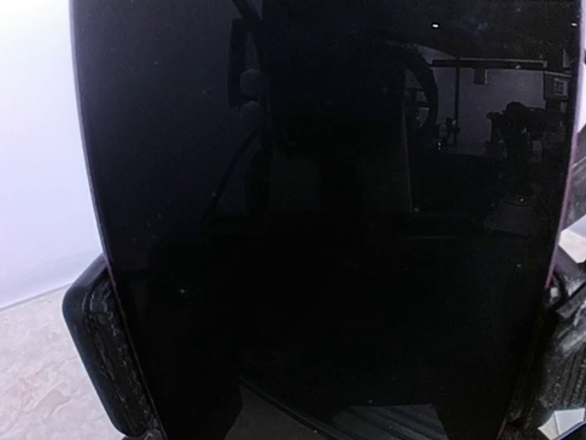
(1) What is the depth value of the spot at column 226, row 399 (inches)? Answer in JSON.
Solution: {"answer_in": 2.9}
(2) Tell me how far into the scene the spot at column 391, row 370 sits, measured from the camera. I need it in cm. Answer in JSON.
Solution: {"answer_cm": 6.7}
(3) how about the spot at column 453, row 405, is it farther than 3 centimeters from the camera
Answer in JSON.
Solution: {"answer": true}
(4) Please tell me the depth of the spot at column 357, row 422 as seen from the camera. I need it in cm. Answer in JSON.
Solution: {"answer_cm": 7.2}
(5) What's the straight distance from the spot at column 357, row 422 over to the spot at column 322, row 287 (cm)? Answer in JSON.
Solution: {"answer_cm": 2.9}
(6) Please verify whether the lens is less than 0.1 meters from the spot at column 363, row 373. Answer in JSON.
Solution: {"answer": true}
